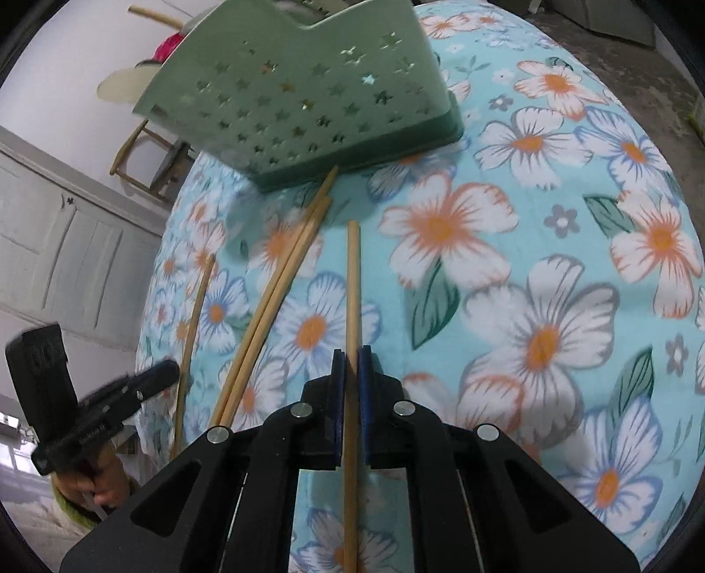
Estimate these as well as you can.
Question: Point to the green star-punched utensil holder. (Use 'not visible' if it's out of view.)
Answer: 299,102

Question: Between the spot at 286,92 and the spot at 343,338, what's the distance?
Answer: 13.2 centimetres.

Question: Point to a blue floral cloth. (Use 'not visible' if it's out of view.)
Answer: 528,308

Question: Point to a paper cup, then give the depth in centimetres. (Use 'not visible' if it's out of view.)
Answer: not visible

